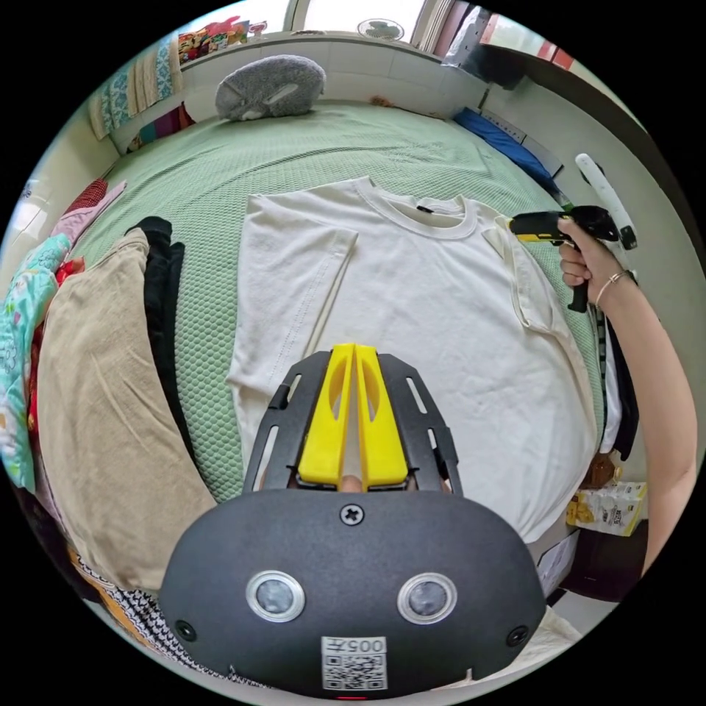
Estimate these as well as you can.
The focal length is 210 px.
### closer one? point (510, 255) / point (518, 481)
point (518, 481)

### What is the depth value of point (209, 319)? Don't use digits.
seventeen centimetres

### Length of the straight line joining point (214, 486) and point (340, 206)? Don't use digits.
thirty-five centimetres

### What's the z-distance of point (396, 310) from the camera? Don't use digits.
twenty-one centimetres

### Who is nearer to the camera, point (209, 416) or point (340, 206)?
point (209, 416)

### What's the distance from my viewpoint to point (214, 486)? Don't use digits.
fourteen centimetres

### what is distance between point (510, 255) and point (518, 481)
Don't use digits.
thirty-three centimetres

